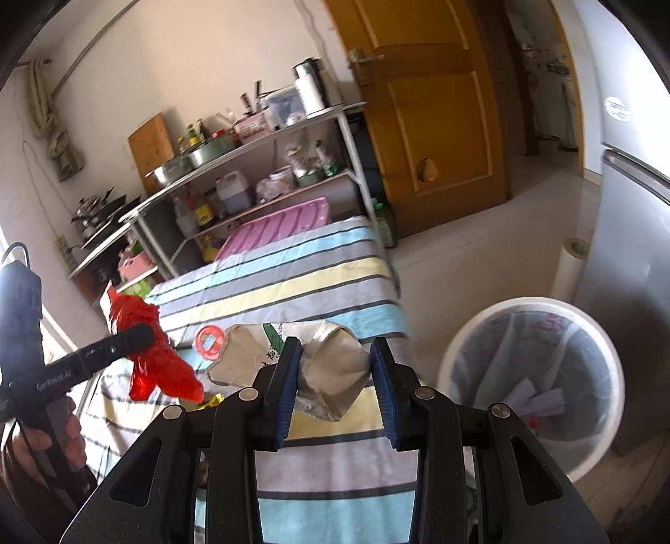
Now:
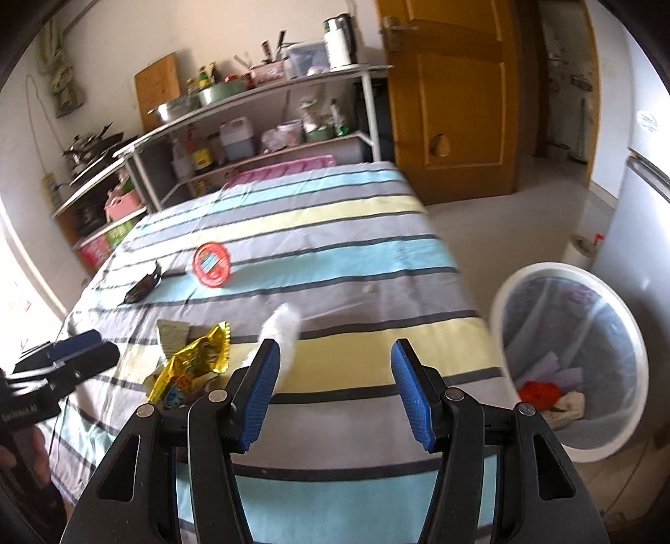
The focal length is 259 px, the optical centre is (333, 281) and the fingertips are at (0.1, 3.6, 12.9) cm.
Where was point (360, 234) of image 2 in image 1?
[324, 306]
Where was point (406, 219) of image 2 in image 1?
[365, 286]
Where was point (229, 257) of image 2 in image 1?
[224, 335]
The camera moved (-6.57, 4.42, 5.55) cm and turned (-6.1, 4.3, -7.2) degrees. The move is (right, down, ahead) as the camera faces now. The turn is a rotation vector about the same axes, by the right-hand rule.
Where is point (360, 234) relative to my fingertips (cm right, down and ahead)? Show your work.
Match in image 1: (324, 306)
Lens distortion: small
Corrected for the turn = (324, 306) rotated by (6.1, -4.3, 7.2) degrees = (303, 276)
Shift in x = 303 - 360 = -57 px
Pixels from centre = 303 - 333 = -30 px
Depth = (focal length × move right - pixels from centre × move ahead) / shift = (259 × (-6.57) - (-30) × 5.55) / (-57) = (-1701.63 - (-166.5)) / (-57) = -1535.13 / (-57) = 26.9 cm
Right of the camera ≈ 2.9 cm
Down from the camera ≈ -5.0 cm
From the fingertips = (right, down, depth) - fingertips = (2.9, -5.0, 26.9) - (0.1, 3.6, 12.9) = (2.8, -8.6, 14.0) cm
Between the fingers? no
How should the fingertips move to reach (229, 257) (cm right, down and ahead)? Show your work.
Match in image 1: (224, 335)
Lens distortion: too large to triangulate
Depth ≈ 26.3 cm
Right of the camera ≈ -11.2 cm
Down from the camera ≈ -2.6 cm
From the fingertips = (right, down, depth) - fingertips = (-11.2, -2.6, 26.3) - (0.1, 3.6, 12.9) = (-11.3, -6.2, 13.4) cm
Between the fingers? no
